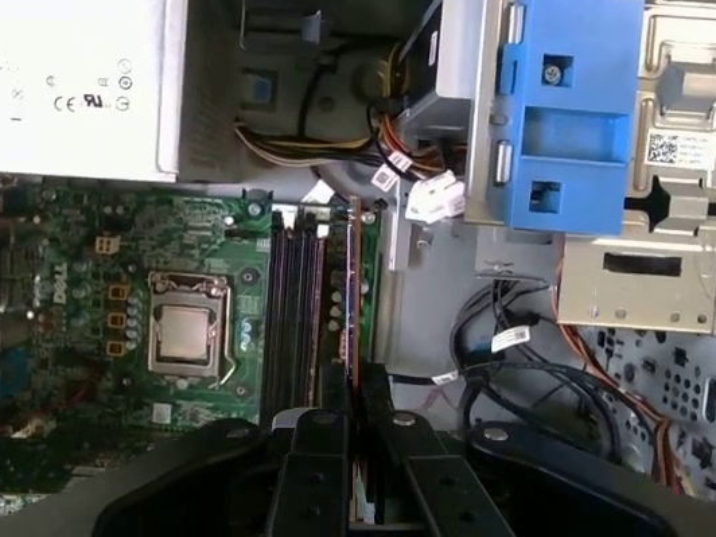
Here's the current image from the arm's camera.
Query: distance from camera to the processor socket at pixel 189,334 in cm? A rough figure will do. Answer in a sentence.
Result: The processor socket at pixel 189,334 sits about 34 cm away.
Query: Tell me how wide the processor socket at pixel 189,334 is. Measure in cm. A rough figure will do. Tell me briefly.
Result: Best guess: 5 cm.
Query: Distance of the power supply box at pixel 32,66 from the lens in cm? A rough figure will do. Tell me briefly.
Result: 19 cm, roughly.
